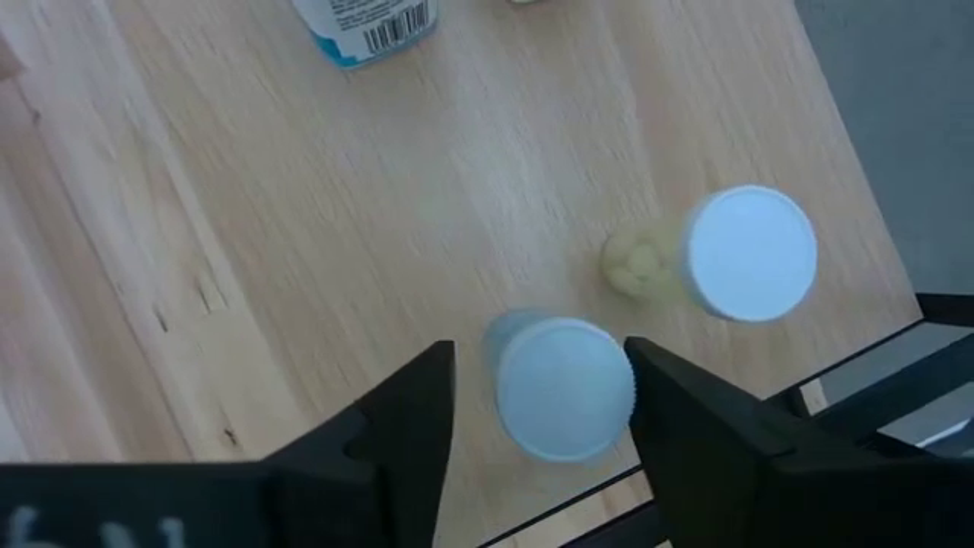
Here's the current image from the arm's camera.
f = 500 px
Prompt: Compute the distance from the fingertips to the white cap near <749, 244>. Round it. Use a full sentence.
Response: Distance from the claw tips to the white cap near <749, 244> is estimated at 2 inches.

